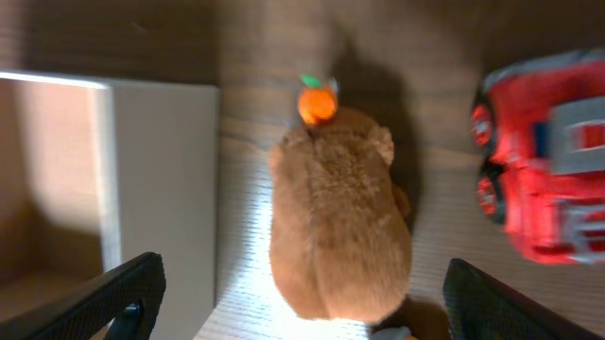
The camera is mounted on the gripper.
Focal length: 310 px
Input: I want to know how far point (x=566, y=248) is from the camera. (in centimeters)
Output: roughly 13.8 centimeters
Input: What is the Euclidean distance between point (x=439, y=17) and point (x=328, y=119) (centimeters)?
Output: roughly 9.2 centimeters
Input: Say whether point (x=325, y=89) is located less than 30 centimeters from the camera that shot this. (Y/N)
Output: Y
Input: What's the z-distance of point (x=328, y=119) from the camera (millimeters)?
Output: roughly 160 millimeters
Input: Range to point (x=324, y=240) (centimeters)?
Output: roughly 13.9 centimeters
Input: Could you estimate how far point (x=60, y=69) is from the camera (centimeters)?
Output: roughly 24.1 centimeters
